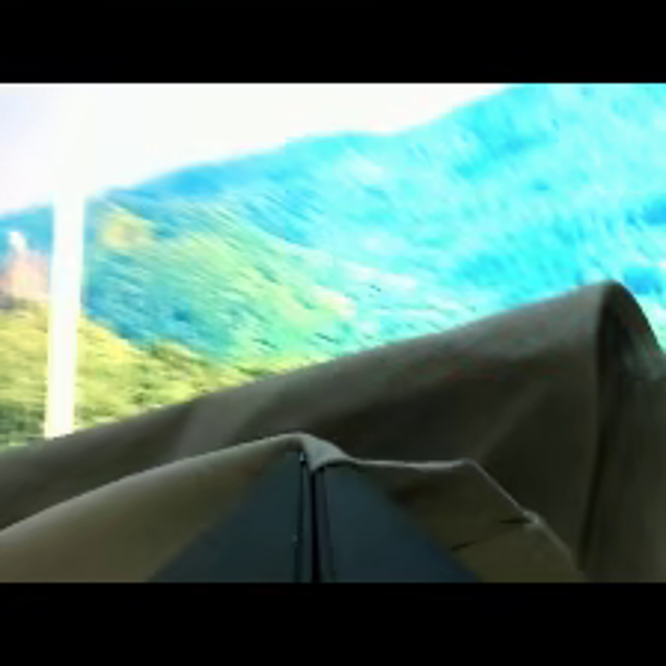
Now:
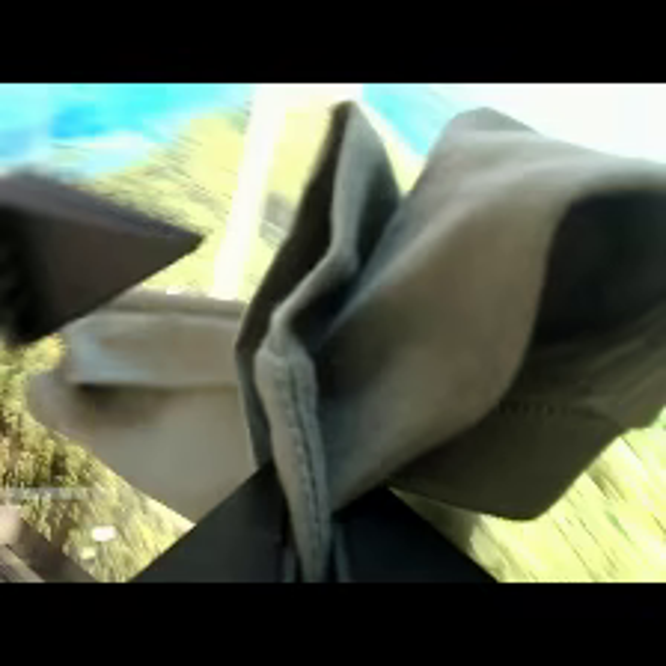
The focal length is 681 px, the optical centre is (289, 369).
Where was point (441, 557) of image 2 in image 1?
on the gripper
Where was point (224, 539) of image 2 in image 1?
on the gripper
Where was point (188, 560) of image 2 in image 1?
on the gripper
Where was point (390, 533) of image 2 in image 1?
on the gripper
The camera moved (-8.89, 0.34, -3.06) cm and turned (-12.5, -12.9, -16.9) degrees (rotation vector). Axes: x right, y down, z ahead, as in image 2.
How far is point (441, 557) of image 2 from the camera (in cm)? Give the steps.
In image 1: it moves with the camera, so can't triangulate
Depth by eye ≈ 10.9 cm
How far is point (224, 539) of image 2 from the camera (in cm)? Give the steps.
In image 1: it moves with the camera, so can't triangulate
Depth by eye ≈ 11.4 cm
